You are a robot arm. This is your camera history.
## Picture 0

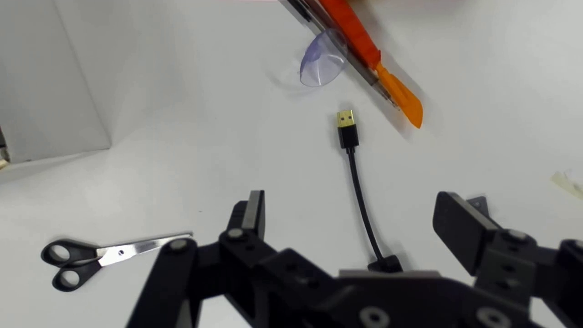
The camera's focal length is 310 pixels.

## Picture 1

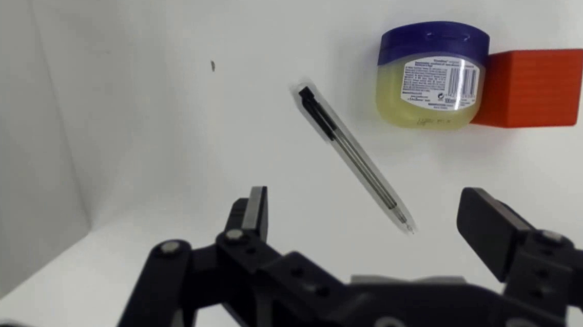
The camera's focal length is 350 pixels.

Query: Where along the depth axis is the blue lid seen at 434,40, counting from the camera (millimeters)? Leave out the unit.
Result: 221
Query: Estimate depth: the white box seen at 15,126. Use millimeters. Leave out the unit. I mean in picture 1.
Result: 206
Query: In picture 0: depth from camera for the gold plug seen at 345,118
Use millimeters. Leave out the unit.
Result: 258
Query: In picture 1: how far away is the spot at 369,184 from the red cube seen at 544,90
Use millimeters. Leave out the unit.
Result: 132
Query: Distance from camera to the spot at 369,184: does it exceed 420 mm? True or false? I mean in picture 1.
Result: false
